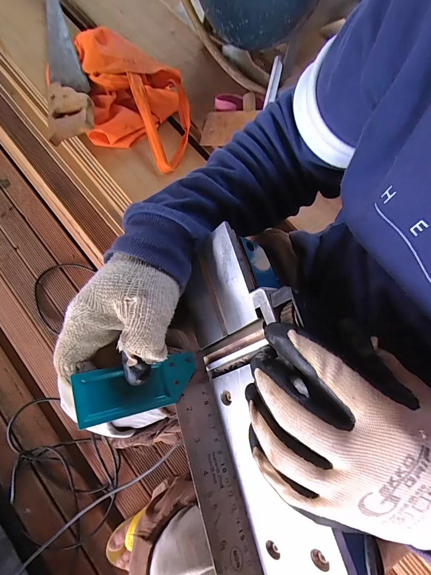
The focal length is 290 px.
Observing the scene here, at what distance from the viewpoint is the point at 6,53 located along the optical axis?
30.36 inches

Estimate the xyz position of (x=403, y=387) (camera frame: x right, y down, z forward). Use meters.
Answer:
(0.115, 0.063, 0.179)

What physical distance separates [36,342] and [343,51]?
82.7 cm

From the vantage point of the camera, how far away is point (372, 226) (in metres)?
0.228

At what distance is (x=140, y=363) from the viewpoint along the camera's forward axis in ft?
0.692

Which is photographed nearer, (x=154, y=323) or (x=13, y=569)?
(x=154, y=323)

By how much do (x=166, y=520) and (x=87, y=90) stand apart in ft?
2.494

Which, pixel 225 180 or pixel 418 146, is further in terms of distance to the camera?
pixel 225 180

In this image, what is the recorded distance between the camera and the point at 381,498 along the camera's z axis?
0.464 ft

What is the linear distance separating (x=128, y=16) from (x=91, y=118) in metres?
0.441

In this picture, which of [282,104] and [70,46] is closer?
[282,104]

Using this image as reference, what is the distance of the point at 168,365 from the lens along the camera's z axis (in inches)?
9.43

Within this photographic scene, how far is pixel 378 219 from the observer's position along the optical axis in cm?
22.1

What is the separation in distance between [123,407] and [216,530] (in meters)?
0.116

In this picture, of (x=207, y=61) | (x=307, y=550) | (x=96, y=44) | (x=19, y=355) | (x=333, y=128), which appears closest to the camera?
(x=307, y=550)

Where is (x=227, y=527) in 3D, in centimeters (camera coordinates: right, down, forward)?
(0.9, 18.5, 20.5)

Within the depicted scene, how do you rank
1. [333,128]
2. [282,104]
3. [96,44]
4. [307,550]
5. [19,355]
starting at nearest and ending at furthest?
1. [307,550]
2. [333,128]
3. [282,104]
4. [96,44]
5. [19,355]

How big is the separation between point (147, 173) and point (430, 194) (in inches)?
21.65

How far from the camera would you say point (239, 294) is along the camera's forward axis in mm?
237

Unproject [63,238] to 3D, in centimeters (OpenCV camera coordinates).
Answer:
(-45.6, -13.8, 88.0)

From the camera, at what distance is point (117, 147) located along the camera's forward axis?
2.126ft

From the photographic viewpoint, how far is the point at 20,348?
0.743m

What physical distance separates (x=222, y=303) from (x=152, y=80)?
0.662 metres
